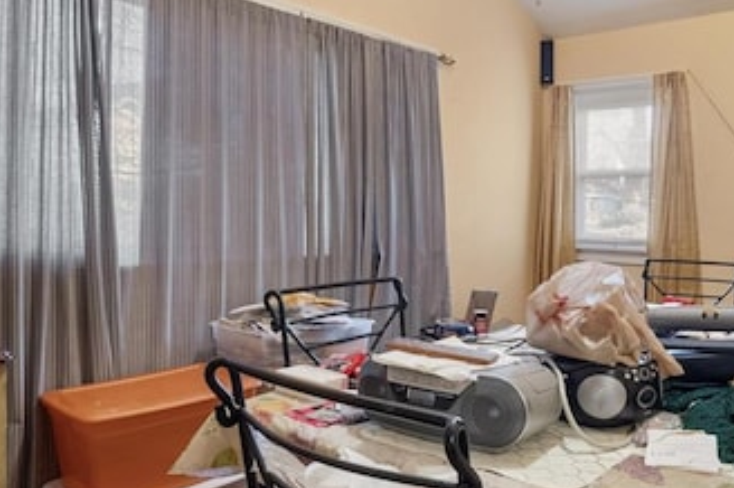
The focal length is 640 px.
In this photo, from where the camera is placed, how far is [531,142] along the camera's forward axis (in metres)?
4.50

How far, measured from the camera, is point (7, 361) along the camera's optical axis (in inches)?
68.3

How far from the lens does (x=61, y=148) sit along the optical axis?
231cm

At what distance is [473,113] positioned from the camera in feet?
13.1

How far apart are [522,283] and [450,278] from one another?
0.86m

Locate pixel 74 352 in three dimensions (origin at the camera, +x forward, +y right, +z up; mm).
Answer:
(2379, -929, -355)

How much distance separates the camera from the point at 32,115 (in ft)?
7.39

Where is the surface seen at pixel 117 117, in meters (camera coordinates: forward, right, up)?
(2.46, -0.84, 0.45)

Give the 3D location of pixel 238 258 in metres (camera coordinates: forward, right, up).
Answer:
(2.81, -0.50, -0.06)

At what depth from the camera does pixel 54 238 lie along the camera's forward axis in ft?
7.58

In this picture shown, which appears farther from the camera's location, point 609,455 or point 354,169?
point 354,169

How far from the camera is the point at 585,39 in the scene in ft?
14.3

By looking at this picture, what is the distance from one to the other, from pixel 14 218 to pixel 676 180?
136 inches

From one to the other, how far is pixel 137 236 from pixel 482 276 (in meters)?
2.23

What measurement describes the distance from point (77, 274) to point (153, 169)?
450 mm

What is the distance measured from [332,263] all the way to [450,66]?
4.87 ft

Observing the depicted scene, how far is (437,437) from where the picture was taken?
3.25 ft

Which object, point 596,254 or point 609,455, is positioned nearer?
point 609,455

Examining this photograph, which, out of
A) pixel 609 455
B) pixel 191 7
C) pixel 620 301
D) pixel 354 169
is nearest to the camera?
pixel 609 455

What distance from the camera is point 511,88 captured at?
4286mm

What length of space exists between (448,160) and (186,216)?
5.63 feet

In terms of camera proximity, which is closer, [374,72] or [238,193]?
[238,193]

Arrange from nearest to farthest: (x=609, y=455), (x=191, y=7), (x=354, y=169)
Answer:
(x=609, y=455)
(x=191, y=7)
(x=354, y=169)
